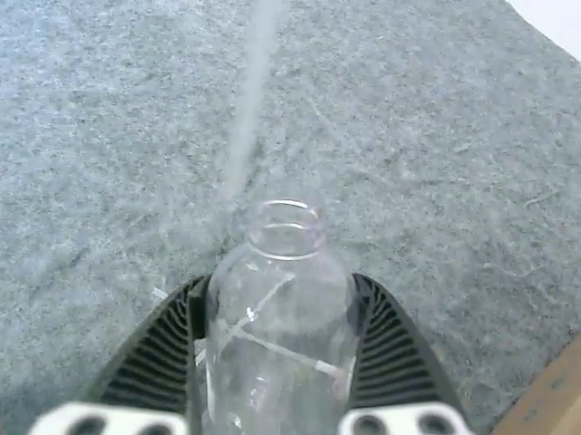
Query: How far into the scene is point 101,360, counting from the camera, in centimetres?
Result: Approximately 20.0 cm
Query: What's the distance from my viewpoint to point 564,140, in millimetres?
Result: Approximately 312 mm
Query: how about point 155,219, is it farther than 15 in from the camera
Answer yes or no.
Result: No
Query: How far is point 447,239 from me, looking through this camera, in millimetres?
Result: Approximately 258 mm
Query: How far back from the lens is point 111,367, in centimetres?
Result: Approximately 8.8 cm
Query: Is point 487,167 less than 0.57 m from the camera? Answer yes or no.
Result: Yes
